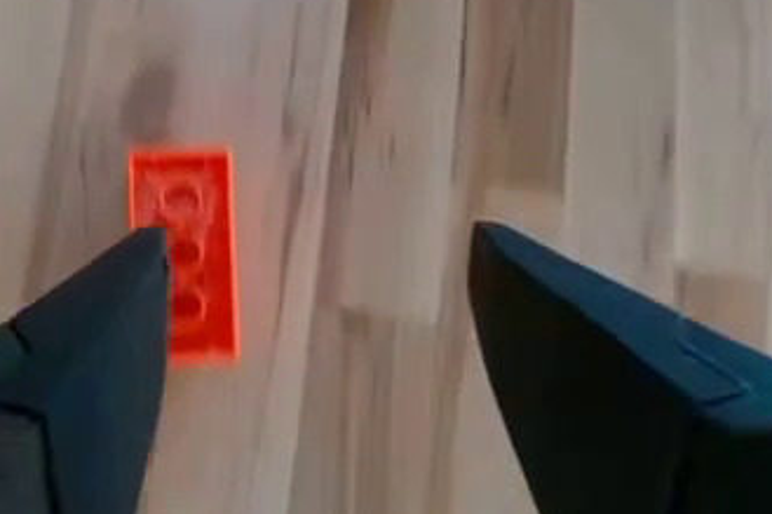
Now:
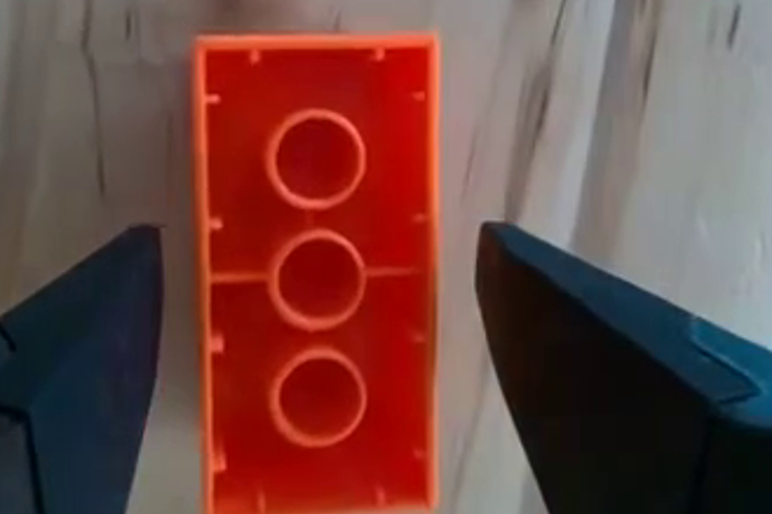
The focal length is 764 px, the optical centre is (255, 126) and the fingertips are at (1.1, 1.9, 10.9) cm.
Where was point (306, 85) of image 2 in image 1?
[178, 176]
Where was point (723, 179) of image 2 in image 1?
[394, 222]
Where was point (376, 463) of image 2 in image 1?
[213, 335]
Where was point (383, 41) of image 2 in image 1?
[207, 152]
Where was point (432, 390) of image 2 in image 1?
[233, 306]
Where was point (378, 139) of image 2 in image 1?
[208, 200]
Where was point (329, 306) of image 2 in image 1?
[190, 269]
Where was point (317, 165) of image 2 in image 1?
[183, 212]
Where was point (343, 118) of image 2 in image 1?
[195, 191]
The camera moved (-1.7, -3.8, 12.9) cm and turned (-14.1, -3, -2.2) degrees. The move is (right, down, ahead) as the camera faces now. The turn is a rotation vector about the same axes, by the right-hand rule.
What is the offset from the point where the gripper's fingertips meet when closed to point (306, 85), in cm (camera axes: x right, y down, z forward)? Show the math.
In image 1: (178, 176)
Lens distortion: small
With the camera's turn undone = (178, 176) rotated by (14.1, 3, 2.2) degrees = (219, -16)
Shift in y = -16 - 85 = -101 px
Pixels from centre = -16 - 126 = -142 px
Depth = (focal length × move down - pixels from centre × move ahead) / shift = (764 × (-3.8) - (-142) × 12.9) / (-101) = (-2903.2 - (-1831.8)) / (-101) = -1071.4 / (-101) = 10.6 cm
Right of the camera = (x - centre x) × depth / focal length = (306 - 255) × 10.6 / 764 = 0.7 cm
Down from the camera = (y - centre y) × depth / focal length = (85 - 126) × 10.6 / 764 = -0.6 cm
Offset = (right, down, depth) - fingertips = (0.7, -0.6, 10.6) - (1.1, 1.9, 10.9) = (-0.4, -2.5, -0.3) cm
Between the fingers? no
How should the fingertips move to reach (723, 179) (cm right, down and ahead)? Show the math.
In image 1: (394, 222)
Lens distortion: small
With the camera's turn undone = (394, 222) rotated by (14.1, 3, 2.2) degrees = (436, 39)
Shift in x = 436 - 723 = -287 px
Pixels from centre = 436 - 255 = 181 px
Depth = (focal length × move right - pixels from centre × move ahead) / shift = (764 × (-1.7) - 181 × 12.9) / (-287) = (-1298.8 - 2334.9) / (-287) = -3633.7 / (-287) = 12.7 cm
Right of the camera = (x - centre x) × depth / focal length = (723 - 255) × 12.7 / 764 = 7.8 cm
Down from the camera = (y - centre y) × depth / focal length = (179 - 126) × 12.7 / 764 = 0.9 cm
Offset = (right, down, depth) - fingertips = (7.8, 0.9, 12.7) - (1.1, 1.9, 10.9) = (6.7, -1.0, 1.8) cm
Between the fingers? no
